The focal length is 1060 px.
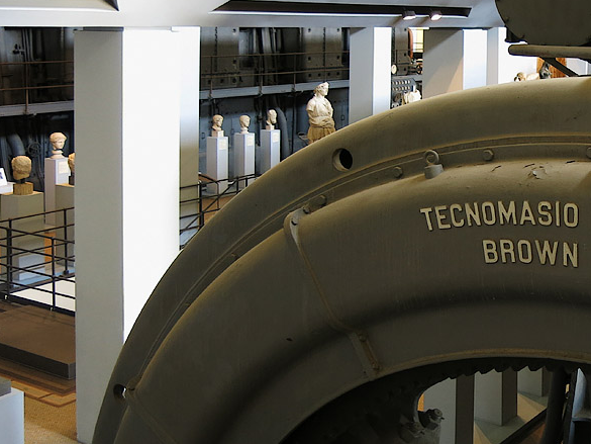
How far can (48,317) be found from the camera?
37.0ft

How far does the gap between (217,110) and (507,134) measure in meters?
18.5

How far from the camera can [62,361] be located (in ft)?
33.0

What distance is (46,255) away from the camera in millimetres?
12043

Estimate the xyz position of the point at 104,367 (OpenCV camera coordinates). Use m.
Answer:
(-1.49, 1.14, 8.42)

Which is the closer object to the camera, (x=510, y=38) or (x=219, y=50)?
(x=510, y=38)

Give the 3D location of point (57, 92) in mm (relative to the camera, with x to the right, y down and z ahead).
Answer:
(-3684, -2005, 16849)

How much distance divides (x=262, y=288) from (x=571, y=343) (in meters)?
0.73

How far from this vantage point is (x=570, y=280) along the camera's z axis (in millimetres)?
1920

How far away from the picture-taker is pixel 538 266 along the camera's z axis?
196 cm

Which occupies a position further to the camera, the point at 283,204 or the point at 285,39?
the point at 285,39

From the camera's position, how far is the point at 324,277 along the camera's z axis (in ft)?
7.43

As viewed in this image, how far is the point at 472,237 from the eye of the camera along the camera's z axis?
6.71 ft

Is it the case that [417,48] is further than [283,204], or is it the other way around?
[417,48]

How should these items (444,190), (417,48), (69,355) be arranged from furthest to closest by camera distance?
(417,48) → (69,355) → (444,190)

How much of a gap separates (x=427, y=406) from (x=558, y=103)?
6097 mm

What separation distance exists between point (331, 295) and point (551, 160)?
0.56m

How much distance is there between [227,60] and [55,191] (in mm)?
6891

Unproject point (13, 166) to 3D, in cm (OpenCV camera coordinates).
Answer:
(-369, -73, 1431)

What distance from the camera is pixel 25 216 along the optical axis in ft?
42.7

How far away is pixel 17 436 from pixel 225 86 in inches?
516

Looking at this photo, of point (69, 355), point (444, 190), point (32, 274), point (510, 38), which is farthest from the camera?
point (32, 274)

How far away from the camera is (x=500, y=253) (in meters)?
2.01
